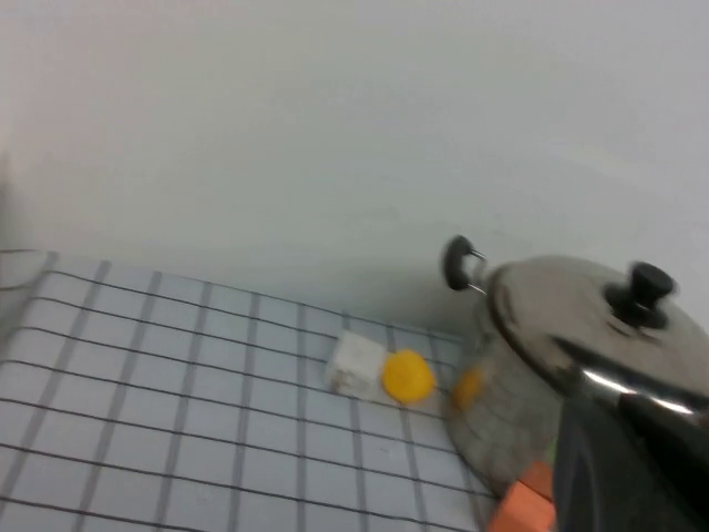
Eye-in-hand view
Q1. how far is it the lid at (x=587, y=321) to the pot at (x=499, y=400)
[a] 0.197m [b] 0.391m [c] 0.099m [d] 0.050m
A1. [c] 0.099m

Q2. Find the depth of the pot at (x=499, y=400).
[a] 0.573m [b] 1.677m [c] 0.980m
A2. [a] 0.573m

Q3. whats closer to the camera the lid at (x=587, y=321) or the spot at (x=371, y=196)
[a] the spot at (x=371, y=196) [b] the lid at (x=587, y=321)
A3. [b] the lid at (x=587, y=321)

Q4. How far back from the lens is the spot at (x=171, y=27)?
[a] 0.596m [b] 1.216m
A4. [a] 0.596m

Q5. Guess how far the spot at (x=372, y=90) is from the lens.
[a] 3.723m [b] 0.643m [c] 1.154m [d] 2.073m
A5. [b] 0.643m

